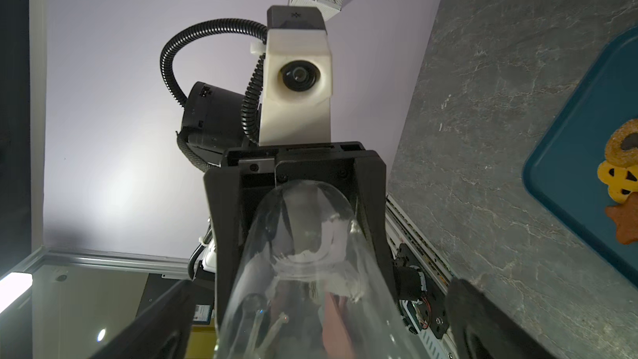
How far do I need to slide sideways to line up with the blue tray at pixel (607, 93)?
A: left by 34.3 cm
B: right by 34.3 cm
Answer: B
What advance is still needed to bring the fingertips level with the blue tray at pixel (607, 93)?
A: 16.3 cm
B: 24.9 cm
Answer: B
